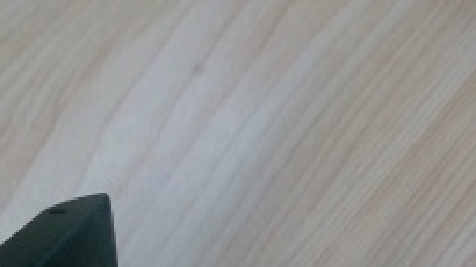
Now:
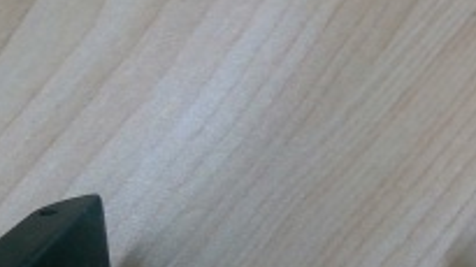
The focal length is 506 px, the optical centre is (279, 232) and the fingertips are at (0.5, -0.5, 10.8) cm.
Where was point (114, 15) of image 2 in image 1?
[102, 167]
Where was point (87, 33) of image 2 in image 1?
[80, 183]
